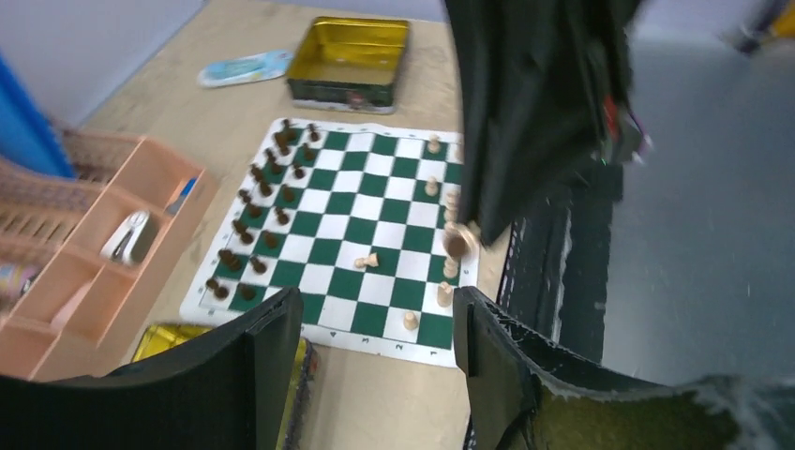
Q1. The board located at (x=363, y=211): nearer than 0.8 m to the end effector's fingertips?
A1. yes

